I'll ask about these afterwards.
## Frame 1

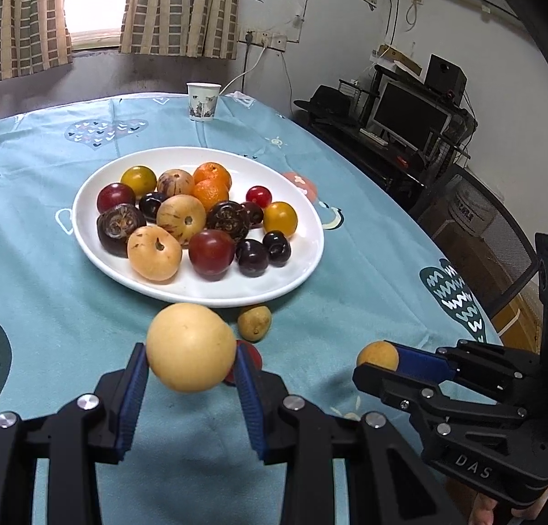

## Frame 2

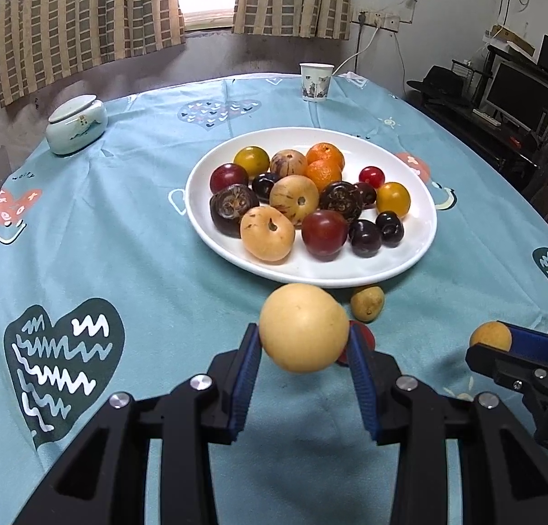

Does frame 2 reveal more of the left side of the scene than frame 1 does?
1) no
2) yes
2)
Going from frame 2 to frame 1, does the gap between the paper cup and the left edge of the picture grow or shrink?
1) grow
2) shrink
2)
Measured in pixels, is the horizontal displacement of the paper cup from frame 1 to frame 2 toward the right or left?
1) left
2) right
2)
